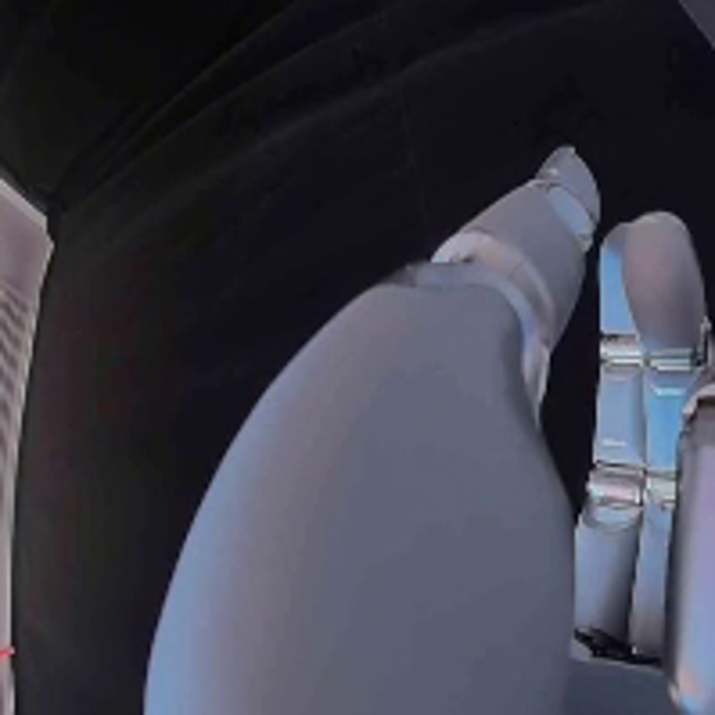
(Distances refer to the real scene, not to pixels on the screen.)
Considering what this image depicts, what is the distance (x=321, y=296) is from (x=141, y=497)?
45.4 cm

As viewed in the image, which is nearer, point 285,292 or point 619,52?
point 619,52

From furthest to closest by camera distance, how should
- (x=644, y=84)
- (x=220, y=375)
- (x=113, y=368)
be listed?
(x=113, y=368) → (x=220, y=375) → (x=644, y=84)

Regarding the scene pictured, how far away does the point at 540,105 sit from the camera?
24.53 inches

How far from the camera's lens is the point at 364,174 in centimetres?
76.5

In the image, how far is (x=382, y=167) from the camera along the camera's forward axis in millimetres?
748

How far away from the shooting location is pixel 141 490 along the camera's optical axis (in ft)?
2.86

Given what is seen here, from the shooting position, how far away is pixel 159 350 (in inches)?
37.41

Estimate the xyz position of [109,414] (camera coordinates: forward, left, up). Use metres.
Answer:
(0.995, 0.524, -0.089)

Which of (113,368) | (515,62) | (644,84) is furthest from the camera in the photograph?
(113,368)

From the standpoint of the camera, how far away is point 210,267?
930 millimetres

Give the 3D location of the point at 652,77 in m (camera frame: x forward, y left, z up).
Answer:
(0.539, -0.378, 0.318)

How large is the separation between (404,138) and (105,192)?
1020 mm

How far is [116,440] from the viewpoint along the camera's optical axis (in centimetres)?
95.7

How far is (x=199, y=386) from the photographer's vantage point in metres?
0.84

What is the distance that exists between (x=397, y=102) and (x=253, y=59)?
0.53 m

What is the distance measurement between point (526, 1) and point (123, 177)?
1107 millimetres

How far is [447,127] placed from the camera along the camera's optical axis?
0.70 metres

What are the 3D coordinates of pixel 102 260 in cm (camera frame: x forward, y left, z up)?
(122.8, 67.2, 19.4)

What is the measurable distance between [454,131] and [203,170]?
619 mm

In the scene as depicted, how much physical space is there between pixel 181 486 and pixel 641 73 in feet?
2.83

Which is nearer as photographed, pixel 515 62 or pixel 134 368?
pixel 515 62

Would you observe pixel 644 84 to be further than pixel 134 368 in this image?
No
